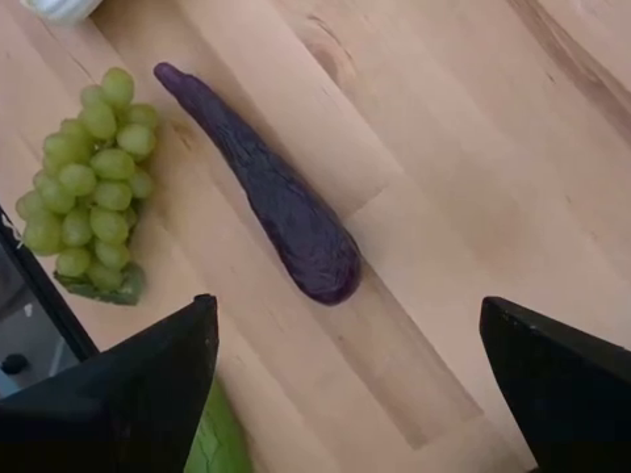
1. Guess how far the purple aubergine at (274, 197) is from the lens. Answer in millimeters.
214 millimeters
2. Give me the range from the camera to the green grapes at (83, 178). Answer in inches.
9.0 inches
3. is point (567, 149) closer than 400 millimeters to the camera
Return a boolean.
true
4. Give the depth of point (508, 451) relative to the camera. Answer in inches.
8.9 inches
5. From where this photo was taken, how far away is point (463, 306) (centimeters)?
22.4 centimeters
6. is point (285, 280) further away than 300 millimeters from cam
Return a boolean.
false
